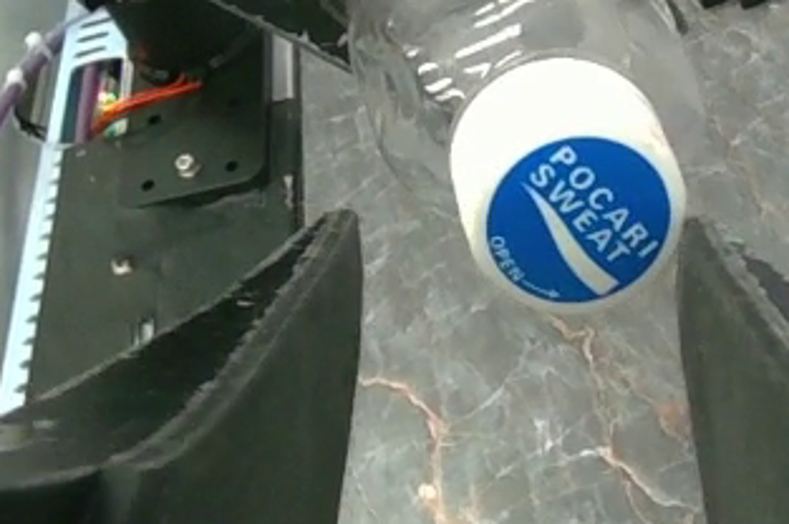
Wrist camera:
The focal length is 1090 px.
<question>the depth at the white cap?</question>
<answer>5.5 inches.</answer>
<question>The white cap — how wide is it in reality?</question>
<answer>1.1 inches.</answer>
